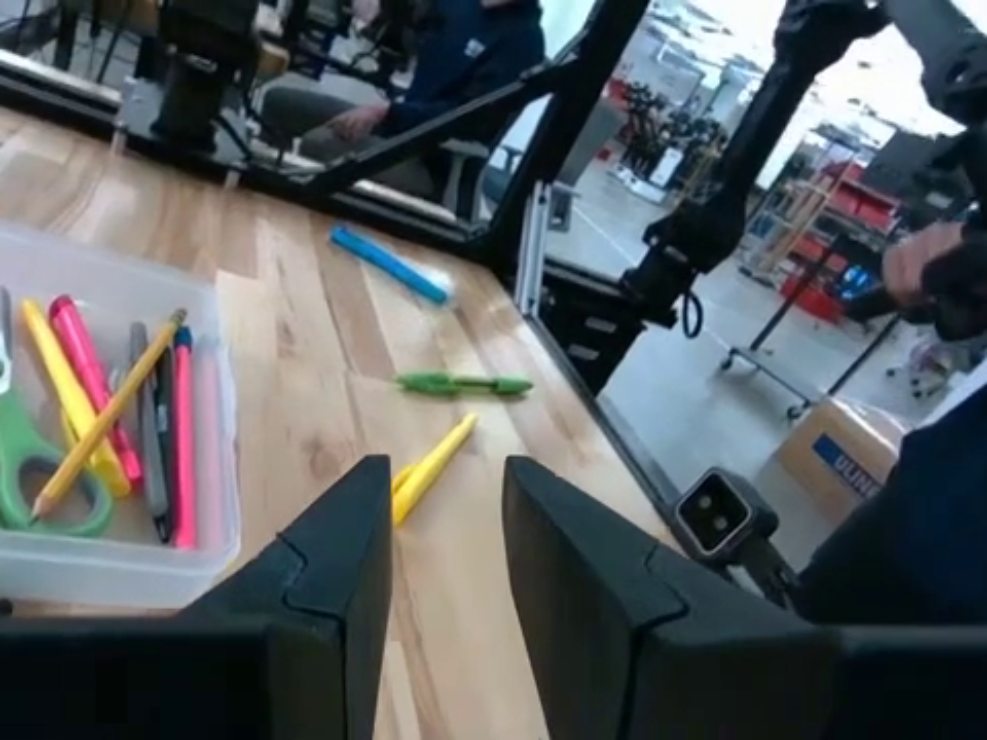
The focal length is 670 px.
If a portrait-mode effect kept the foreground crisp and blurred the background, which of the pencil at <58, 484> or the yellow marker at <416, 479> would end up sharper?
the pencil
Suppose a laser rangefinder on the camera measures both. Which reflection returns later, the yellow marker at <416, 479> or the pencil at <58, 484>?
the yellow marker
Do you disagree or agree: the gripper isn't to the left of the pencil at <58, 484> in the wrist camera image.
agree
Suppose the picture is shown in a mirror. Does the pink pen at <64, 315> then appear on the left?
no
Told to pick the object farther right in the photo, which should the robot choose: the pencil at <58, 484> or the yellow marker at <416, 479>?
the yellow marker
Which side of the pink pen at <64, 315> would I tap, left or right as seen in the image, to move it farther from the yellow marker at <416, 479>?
right
